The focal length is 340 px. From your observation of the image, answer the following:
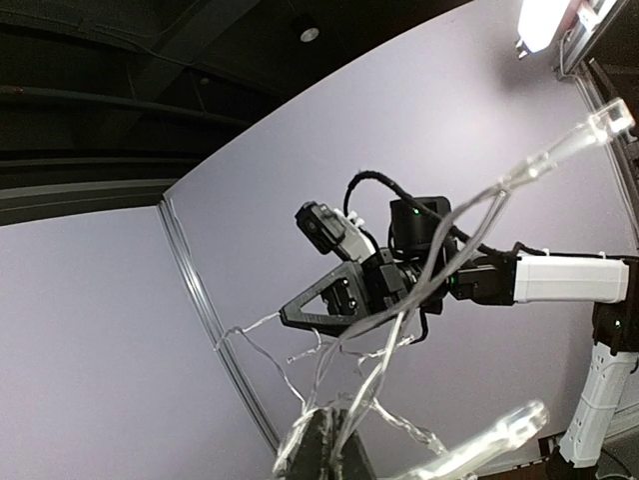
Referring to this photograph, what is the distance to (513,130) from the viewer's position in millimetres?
525

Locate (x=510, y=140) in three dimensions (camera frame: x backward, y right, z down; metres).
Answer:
(-0.531, 0.333, -0.200)

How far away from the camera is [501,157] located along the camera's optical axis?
54.4 centimetres

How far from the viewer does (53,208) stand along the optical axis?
6.830 feet

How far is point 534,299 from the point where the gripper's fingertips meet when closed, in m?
0.338

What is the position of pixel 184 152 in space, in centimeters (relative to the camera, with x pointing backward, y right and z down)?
(-320.1, -150.5, -102.0)

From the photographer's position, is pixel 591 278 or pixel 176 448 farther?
pixel 176 448

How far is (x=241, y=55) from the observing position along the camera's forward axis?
7.775 ft

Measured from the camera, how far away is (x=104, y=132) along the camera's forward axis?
2.277m

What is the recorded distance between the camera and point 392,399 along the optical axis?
0.719m

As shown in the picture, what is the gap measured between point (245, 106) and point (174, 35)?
5.270 ft

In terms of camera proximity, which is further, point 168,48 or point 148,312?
point 168,48

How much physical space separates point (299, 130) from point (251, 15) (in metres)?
2.008

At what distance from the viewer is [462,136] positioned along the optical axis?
22.30 inches

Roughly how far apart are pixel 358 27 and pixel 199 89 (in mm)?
1680

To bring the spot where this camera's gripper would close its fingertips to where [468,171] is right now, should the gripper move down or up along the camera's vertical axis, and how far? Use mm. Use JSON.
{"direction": "up", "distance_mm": 198}

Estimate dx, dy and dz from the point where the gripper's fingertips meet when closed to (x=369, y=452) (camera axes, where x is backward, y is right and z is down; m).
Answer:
(-0.679, 0.109, 0.478)

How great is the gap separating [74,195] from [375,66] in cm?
279.5

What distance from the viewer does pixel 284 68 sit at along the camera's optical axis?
274.1 centimetres

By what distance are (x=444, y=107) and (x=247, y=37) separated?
90.51 inches

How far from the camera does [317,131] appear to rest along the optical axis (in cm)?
68.3

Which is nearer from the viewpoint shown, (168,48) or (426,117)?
(426,117)

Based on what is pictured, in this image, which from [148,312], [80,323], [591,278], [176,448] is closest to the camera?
[591,278]

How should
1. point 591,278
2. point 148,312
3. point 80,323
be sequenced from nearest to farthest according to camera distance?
point 591,278, point 80,323, point 148,312

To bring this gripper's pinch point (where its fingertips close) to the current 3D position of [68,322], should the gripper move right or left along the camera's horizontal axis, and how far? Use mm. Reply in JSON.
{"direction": "left", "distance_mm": 553}

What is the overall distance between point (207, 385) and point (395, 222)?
70.4 centimetres

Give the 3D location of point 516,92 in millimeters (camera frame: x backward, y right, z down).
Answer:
(-507, 347, -290)
